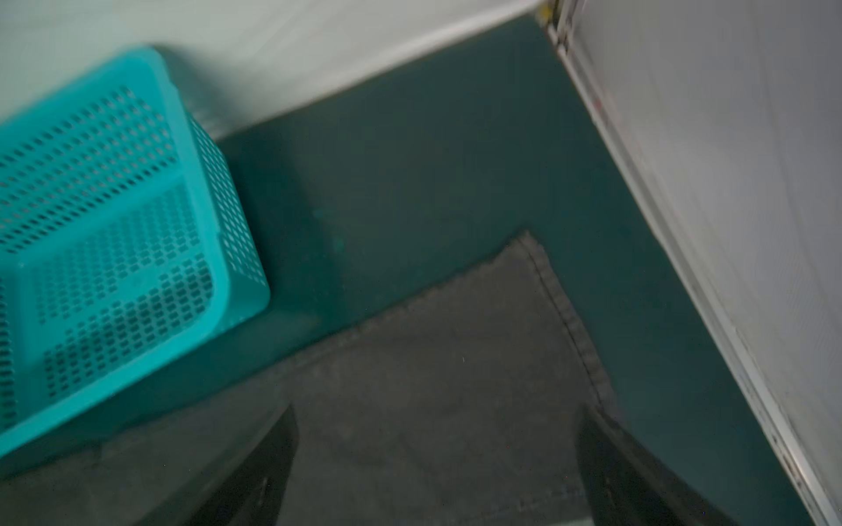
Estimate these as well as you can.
(1) fingertips to the grey cloth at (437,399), forward component along the approach axis only?
Solution: Approximately 12.8 centimeters
(2) fingertips to the teal basket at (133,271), forward component along the approach axis only?
Solution: Approximately 24.0 centimeters
(3) What is the lateral distance, with direction, from the gripper tips to the teal basket?
Solution: Left by 34.4 centimeters
